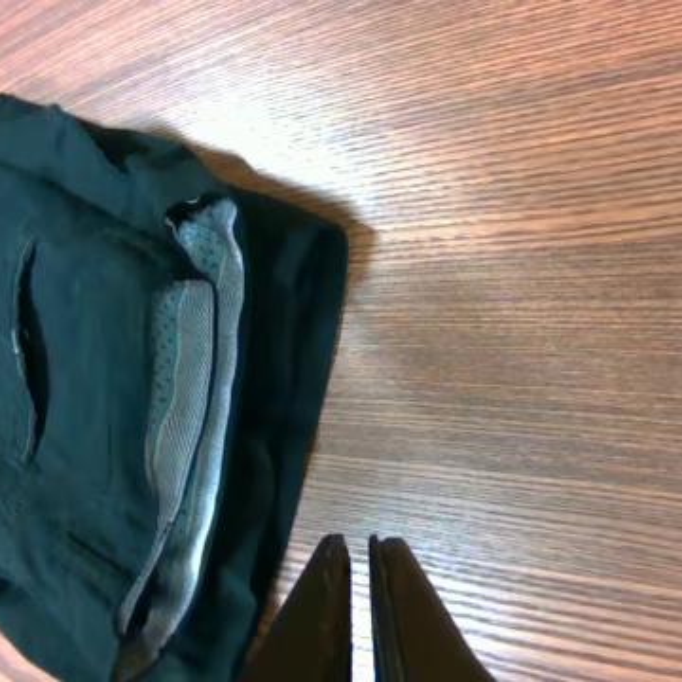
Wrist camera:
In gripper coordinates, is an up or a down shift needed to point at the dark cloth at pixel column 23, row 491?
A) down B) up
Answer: A
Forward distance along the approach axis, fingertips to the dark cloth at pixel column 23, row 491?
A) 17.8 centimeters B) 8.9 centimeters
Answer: A
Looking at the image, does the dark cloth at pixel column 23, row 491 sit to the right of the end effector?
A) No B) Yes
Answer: A
